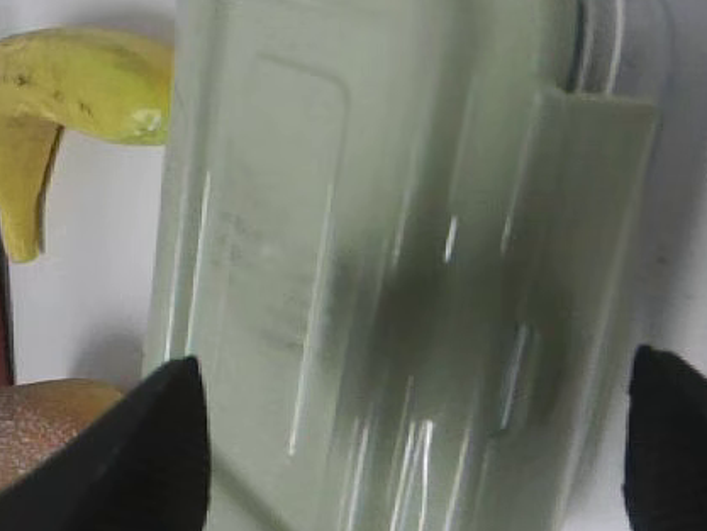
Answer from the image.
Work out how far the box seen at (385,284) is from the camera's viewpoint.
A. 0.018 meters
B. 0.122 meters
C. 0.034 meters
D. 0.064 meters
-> B.
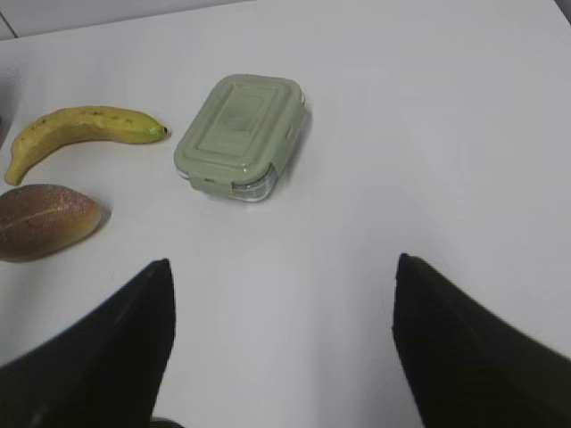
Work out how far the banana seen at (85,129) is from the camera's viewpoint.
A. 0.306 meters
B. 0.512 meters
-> B.
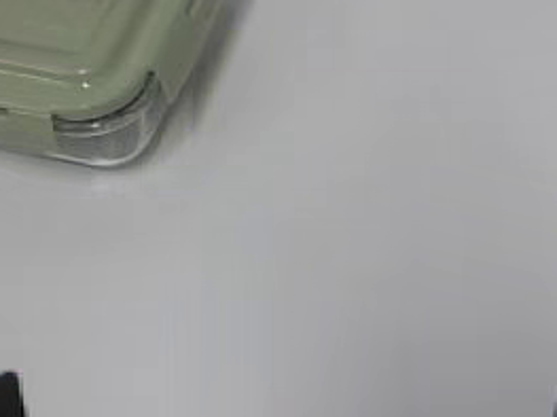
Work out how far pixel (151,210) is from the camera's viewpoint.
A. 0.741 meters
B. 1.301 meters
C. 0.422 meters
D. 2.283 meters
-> C.
